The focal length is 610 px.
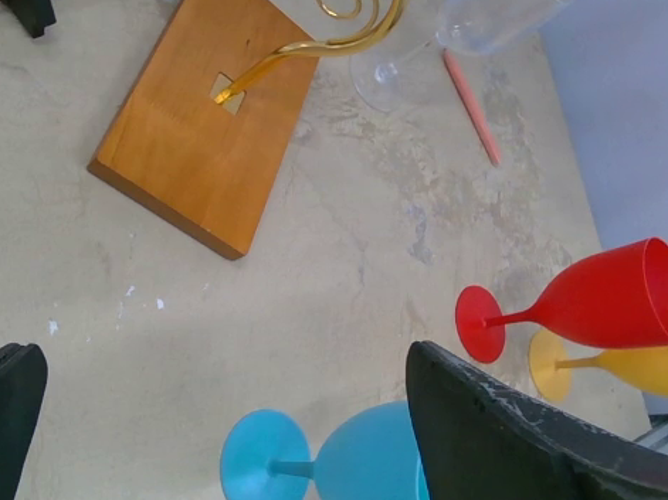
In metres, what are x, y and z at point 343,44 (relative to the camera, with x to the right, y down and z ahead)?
(0.005, -0.125, 0.375)

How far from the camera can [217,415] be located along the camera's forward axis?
15.51 inches

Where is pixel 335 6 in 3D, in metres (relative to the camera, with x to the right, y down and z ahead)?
(0.000, -0.229, 0.577)

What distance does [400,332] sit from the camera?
53.1cm

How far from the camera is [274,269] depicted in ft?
1.492

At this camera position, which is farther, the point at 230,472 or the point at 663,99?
the point at 663,99

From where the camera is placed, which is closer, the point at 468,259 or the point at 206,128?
the point at 206,128

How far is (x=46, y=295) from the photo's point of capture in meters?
0.336

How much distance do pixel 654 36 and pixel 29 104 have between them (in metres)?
0.743

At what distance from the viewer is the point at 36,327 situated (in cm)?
32.8

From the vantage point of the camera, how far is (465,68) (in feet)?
2.313

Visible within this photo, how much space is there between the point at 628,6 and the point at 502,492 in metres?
0.864

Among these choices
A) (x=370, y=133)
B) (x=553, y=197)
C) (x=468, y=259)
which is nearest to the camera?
(x=370, y=133)

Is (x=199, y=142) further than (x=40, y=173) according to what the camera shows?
Yes

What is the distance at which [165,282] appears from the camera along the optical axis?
1.280ft

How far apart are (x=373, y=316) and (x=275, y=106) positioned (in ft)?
0.617

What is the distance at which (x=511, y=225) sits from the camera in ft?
2.258

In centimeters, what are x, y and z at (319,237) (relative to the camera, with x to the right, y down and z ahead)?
(-1.3, -1.0, 49.3)

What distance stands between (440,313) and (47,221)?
0.357m

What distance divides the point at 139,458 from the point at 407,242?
0.309 meters

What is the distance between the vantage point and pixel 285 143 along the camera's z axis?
46.5 cm

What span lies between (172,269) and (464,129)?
0.394 metres

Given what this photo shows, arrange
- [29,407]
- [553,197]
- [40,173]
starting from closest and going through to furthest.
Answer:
[29,407] → [40,173] → [553,197]
